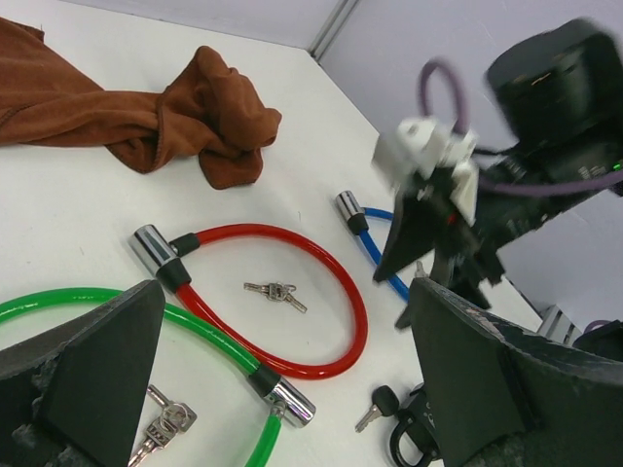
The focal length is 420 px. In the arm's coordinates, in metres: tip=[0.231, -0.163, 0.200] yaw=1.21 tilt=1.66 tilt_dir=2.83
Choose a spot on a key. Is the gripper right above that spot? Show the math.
Key: at (384, 398)
Going straight down, the gripper lands at: (139, 453)
Error right in the picture ≈ 0.211 m
Error up in the picture ≈ 0.080 m
Picture right, in the arm's axes = (cos(yaw), sin(yaw)) = (cos(1.21), sin(1.21)) = (0.353, 0.936)
Picture up, in the arm's axes = (-sin(yaw), cos(yaw)) = (-0.936, 0.353)
Move = error right * picture right + error up * picture up = 0.211 * (0.353, 0.936) + 0.080 * (-0.936, 0.353) = (0.000, 0.226) m
Goal = tip + move = (0.231, -0.163) + (0.000, 0.226) = (0.231, 0.063) m
Length of the move = sqrt(0.000^2 + 0.226^2) = 0.226 m
Lined up (within 0.02 m)? 0.226 >= 0.02, so no
